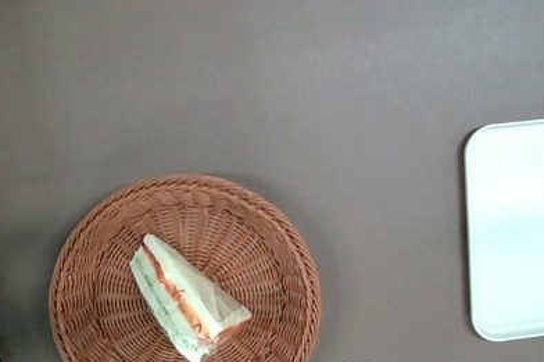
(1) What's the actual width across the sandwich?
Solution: 2.7 inches.
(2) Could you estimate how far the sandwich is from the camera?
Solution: 20.9 inches.
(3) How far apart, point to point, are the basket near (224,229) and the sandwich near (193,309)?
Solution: 4.6 inches.
